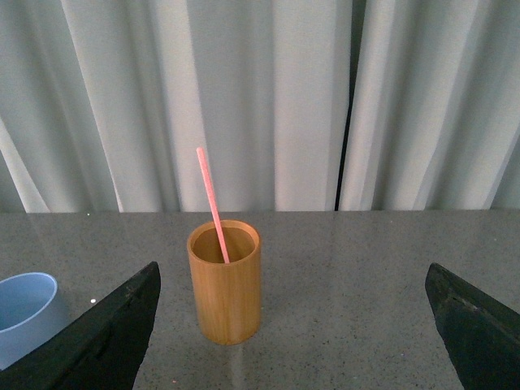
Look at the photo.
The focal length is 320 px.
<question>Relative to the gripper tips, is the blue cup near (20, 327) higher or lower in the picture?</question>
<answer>Lower</answer>
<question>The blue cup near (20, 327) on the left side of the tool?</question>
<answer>Yes</answer>
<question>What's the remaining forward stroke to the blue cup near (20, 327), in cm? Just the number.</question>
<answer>11.2</answer>
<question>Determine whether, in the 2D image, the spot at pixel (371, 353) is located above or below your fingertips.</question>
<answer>Below</answer>
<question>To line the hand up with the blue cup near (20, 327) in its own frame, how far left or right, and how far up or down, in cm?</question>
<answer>left 22.1, down 17.1</answer>
